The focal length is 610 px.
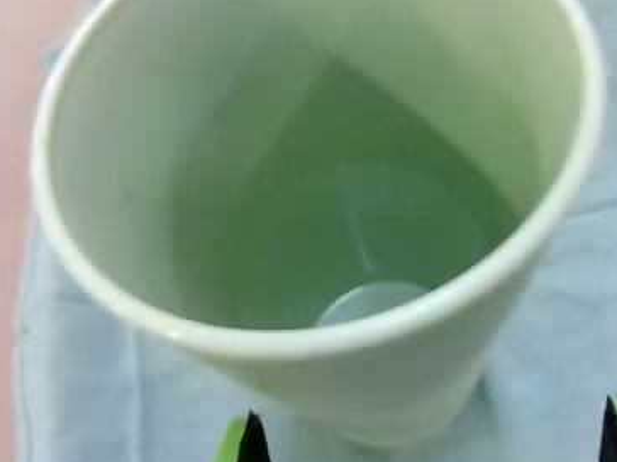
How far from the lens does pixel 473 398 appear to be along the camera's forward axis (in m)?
0.21

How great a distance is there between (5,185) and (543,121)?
29.9 cm

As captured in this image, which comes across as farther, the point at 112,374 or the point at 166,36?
the point at 112,374

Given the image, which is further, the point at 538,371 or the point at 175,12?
the point at 538,371

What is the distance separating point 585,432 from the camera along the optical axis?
0.647 feet

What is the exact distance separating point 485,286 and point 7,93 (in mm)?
366

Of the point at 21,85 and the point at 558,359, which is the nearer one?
the point at 558,359

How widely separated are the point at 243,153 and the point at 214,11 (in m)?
0.03

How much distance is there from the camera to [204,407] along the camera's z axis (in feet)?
0.76

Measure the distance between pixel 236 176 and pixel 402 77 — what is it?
0.04 metres

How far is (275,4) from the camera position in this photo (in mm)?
112

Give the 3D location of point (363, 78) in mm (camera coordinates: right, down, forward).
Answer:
(11, -32, 126)

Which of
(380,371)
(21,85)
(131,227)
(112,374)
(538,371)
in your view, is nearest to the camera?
(380,371)

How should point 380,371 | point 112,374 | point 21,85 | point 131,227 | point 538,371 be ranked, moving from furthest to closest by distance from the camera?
point 21,85 → point 112,374 → point 538,371 → point 131,227 → point 380,371

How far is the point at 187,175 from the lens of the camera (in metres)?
0.12

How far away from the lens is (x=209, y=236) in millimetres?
132

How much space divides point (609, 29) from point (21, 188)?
0.32m

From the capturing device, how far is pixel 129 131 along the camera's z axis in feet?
0.36

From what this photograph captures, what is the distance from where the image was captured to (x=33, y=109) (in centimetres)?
33.8

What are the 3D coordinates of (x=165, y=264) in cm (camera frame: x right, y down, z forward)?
(-2.7, 0.6, 11.3)

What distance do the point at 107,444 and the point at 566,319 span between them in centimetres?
18.2

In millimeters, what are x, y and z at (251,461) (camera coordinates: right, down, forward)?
(-13, 48, 123)

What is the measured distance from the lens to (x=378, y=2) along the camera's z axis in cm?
10.9
